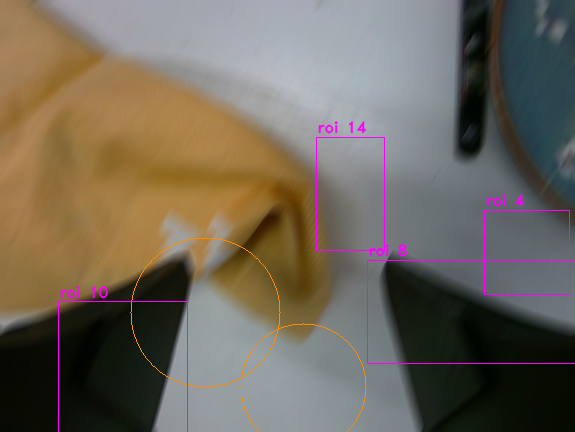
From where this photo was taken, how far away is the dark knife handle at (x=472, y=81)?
~0.184 metres
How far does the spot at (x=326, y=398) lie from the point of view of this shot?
~0.233 metres
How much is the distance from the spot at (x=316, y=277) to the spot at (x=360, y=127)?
~0.091 metres
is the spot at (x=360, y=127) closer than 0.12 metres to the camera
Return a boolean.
false
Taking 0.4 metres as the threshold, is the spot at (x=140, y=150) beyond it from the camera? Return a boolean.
false
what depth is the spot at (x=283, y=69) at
~0.211 metres
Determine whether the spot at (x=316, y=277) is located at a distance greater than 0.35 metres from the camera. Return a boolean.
false
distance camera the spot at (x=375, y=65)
~0.199 metres
